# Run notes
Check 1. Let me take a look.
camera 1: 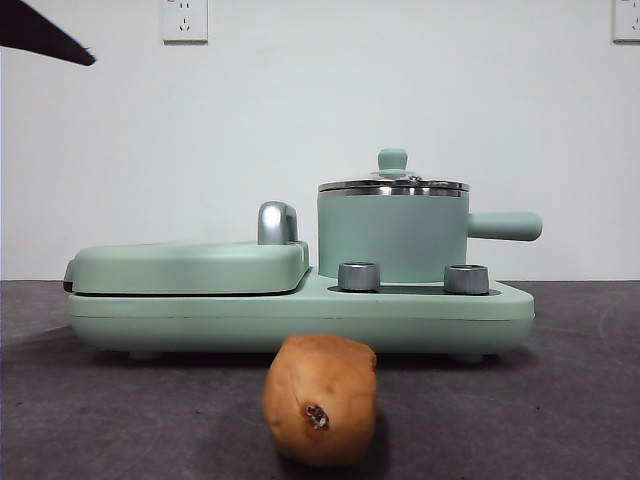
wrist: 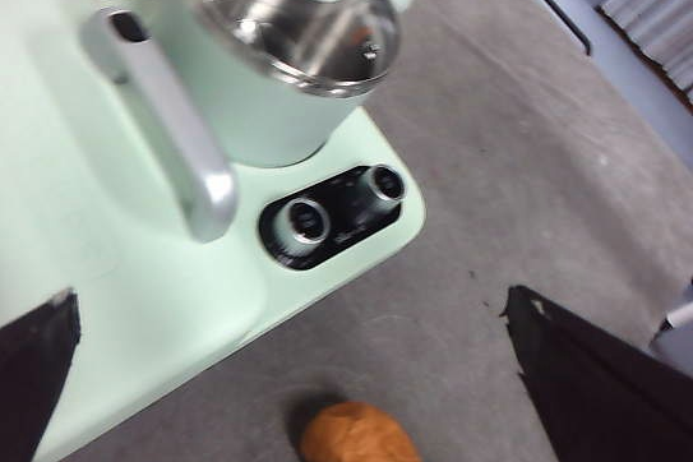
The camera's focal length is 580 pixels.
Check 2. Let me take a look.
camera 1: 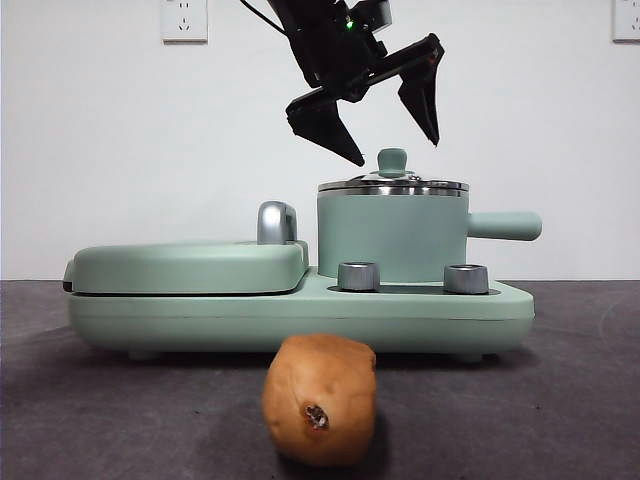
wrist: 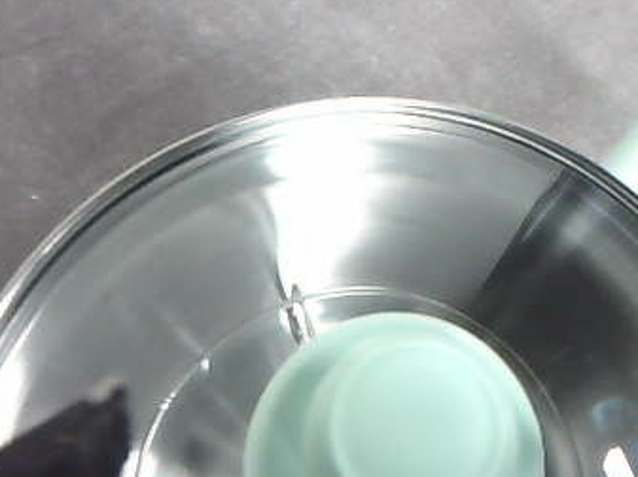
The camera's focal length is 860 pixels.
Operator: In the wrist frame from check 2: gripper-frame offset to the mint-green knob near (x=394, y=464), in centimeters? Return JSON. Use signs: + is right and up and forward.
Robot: {"right_cm": -0.7, "up_cm": -0.5, "forward_cm": -0.7}
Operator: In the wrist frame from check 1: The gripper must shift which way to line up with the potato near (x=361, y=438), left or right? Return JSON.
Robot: {"value": "right"}
